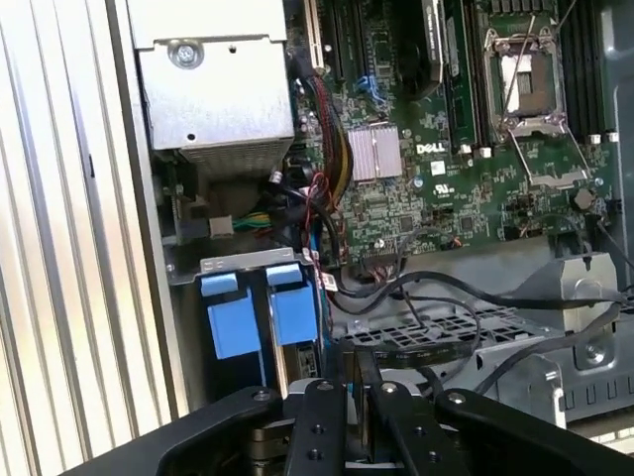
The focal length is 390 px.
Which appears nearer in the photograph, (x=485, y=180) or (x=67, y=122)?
(x=67, y=122)

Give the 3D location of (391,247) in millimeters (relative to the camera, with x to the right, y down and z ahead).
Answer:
(66, 4, 343)

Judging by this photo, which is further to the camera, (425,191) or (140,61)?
(425,191)

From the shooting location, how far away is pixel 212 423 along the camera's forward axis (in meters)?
0.09

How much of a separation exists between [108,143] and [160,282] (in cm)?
20.6

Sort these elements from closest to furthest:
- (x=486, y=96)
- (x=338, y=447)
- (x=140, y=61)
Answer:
1. (x=338, y=447)
2. (x=140, y=61)
3. (x=486, y=96)

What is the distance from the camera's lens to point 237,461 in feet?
0.33

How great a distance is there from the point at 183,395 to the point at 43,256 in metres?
0.22

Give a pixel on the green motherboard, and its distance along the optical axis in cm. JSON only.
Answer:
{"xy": [446, 160], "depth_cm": 35.0}

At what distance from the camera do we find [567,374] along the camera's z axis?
28.7cm

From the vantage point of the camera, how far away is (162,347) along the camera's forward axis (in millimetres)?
172

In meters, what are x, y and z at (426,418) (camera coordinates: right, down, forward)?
(0.026, 0.041, 0.091)

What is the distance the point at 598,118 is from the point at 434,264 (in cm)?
20.9

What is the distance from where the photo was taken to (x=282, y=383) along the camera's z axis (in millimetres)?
199

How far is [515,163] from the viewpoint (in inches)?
14.32

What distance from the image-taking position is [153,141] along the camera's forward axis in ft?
0.55

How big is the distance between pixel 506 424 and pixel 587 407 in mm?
269

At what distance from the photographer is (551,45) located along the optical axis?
0.36 meters
